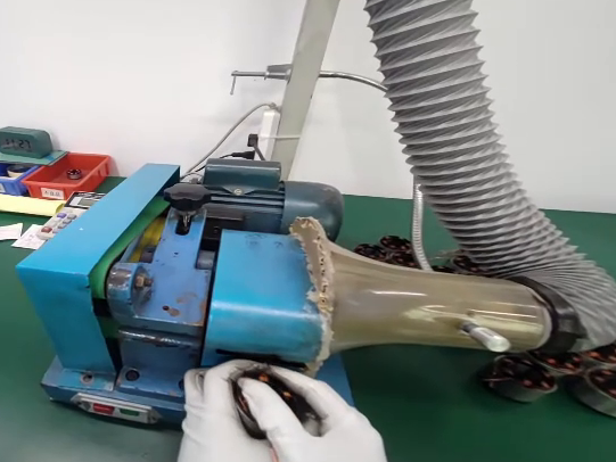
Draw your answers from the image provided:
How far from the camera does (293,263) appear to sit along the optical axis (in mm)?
312

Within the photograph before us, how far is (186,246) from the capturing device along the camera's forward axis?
12.27 inches

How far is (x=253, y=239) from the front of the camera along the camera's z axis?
0.339 meters

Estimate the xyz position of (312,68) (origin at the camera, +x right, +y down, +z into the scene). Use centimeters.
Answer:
(0.9, -32.6, 57.0)

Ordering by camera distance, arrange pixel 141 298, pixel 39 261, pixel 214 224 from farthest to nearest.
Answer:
pixel 214 224, pixel 141 298, pixel 39 261

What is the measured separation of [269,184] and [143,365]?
1.003ft

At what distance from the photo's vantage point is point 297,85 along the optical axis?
594 millimetres

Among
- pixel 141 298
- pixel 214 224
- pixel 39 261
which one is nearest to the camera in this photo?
pixel 39 261

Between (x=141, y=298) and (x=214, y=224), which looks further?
(x=214, y=224)

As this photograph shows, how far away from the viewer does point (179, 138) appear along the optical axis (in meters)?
0.750

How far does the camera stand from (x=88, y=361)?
28.0cm

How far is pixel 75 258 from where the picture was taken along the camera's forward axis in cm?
19.9

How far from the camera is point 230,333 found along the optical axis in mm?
249

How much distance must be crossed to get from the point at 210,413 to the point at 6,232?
539mm

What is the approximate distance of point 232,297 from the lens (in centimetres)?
25.4

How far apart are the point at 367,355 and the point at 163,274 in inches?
12.83

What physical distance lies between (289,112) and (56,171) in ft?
1.809

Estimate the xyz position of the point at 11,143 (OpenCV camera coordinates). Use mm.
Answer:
(-656, -270, 630)

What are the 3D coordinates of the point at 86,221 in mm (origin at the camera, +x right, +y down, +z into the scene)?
(-179, -9, 260)

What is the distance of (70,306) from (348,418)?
192 mm

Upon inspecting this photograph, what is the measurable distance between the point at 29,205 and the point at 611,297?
2.410ft
